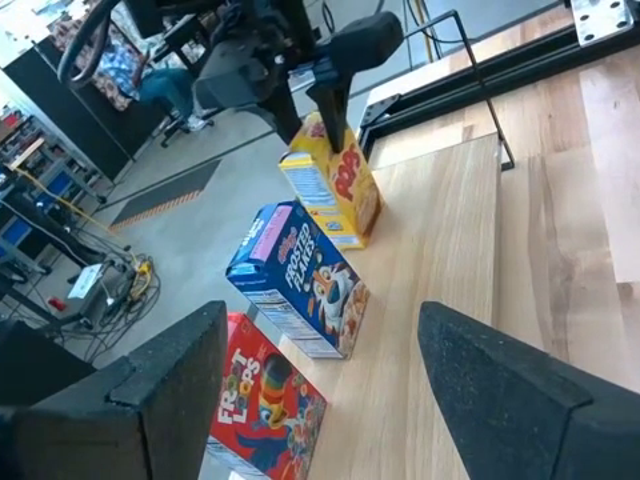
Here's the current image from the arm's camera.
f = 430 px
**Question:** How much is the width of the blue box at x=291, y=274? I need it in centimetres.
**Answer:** Around 7.9 centimetres

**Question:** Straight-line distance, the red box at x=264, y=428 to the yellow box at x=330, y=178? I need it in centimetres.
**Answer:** Around 22.2 centimetres

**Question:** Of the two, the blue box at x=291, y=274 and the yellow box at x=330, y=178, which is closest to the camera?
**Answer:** The blue box

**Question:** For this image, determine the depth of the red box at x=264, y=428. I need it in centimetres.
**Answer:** Around 27.9 centimetres

